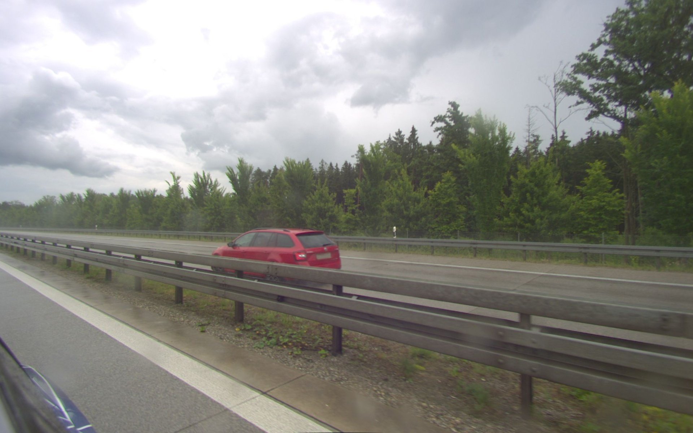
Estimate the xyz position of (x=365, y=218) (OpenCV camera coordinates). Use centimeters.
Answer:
(160, 19, 2409)

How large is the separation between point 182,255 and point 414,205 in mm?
13036

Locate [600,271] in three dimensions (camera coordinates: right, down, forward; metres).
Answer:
(7.83, 1.67, 10.90)

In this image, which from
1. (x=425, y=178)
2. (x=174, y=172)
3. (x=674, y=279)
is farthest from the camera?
(x=425, y=178)

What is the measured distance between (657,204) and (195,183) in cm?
3607

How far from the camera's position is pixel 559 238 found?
16.2m

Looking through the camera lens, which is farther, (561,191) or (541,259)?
(561,191)

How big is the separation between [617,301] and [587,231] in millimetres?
16188

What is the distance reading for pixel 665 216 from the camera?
555 inches

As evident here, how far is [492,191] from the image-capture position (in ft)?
62.5

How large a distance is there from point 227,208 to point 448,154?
30.1 meters

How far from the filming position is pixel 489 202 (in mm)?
18596

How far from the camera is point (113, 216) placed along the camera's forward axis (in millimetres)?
54036

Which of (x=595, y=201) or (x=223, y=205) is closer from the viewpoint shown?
(x=595, y=201)

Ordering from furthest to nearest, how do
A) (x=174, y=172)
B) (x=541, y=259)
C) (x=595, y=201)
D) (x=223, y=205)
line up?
(x=174, y=172) > (x=223, y=205) > (x=595, y=201) > (x=541, y=259)

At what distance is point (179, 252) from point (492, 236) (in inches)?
644

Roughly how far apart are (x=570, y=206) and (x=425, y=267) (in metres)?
13.0

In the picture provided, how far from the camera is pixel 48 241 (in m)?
13.1

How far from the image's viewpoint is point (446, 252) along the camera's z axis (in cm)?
3938

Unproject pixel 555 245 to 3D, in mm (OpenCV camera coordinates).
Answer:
(8076, 1096, 13583)

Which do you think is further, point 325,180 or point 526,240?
point 325,180

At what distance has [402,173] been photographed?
21.6 m

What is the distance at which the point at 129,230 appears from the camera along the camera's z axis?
164 feet
